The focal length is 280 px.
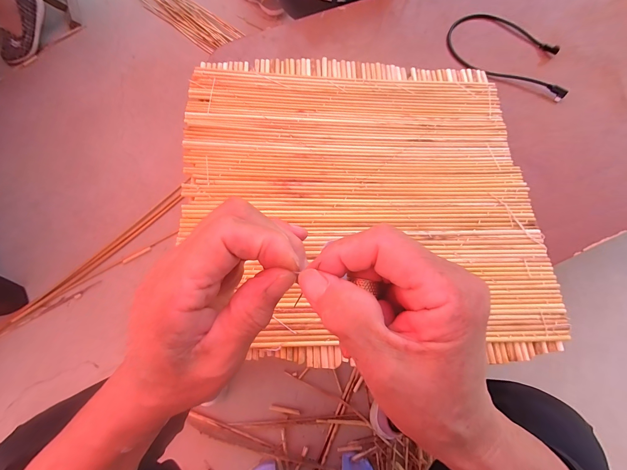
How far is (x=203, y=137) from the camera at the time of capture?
16.50 inches

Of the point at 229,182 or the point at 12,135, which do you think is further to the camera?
the point at 12,135

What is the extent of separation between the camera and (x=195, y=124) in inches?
16.56

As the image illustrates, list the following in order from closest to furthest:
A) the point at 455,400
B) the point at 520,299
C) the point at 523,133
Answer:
the point at 455,400, the point at 520,299, the point at 523,133

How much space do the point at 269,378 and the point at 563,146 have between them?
0.776 meters

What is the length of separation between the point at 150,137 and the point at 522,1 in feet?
3.332

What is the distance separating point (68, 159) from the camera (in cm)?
82.3

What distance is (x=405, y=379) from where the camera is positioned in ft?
0.381

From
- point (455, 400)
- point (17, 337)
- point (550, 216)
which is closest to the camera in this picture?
point (455, 400)

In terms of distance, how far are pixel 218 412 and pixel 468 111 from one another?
82.5 cm

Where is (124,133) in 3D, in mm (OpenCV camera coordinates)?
(-599, -322, 881)

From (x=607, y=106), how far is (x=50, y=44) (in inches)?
61.30

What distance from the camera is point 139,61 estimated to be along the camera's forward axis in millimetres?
955

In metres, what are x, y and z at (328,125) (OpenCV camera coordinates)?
(0.024, -0.174, 0.440)

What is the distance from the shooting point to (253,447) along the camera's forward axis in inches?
25.79

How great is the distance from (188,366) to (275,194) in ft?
0.957

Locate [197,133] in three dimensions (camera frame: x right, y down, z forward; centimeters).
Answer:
(-17.5, -15.4, 42.0)

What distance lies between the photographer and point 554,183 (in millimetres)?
453

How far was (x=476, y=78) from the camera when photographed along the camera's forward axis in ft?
1.624

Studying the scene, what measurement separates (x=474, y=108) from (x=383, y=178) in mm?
213

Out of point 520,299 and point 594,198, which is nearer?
point 520,299

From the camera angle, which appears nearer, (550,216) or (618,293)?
(550,216)

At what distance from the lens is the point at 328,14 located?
524 millimetres
